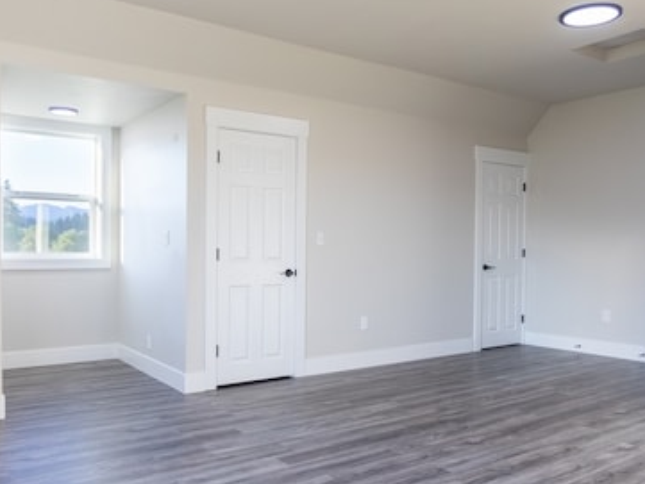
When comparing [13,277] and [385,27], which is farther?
[13,277]

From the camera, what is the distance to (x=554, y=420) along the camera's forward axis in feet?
13.0

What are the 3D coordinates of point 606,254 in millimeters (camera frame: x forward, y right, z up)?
(6300, 3000, -135)

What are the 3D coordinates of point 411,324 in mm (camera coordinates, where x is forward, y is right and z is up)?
(6074, 912, -839)

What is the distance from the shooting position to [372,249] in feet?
19.0

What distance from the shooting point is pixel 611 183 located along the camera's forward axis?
246 inches

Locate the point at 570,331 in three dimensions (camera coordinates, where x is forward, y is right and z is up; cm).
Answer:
(661, 276, -99)

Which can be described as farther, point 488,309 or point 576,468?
point 488,309

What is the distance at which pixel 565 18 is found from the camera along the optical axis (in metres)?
4.15

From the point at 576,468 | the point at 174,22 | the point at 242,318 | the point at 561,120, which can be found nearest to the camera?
the point at 576,468

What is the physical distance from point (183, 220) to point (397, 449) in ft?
8.06

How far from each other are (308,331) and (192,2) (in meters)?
2.84

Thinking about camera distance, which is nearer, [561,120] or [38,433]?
[38,433]

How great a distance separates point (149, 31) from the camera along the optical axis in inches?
164

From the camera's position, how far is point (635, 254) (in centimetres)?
607

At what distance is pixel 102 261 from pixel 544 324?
491 cm

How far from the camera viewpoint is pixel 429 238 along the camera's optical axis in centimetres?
622

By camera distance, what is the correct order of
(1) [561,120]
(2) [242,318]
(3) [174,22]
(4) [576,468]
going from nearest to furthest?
(4) [576,468], (3) [174,22], (2) [242,318], (1) [561,120]

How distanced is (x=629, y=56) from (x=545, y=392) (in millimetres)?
2919

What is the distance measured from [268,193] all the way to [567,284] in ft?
11.9

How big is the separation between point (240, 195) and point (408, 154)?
194cm

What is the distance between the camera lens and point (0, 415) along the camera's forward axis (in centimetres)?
390

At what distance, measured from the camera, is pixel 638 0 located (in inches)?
153
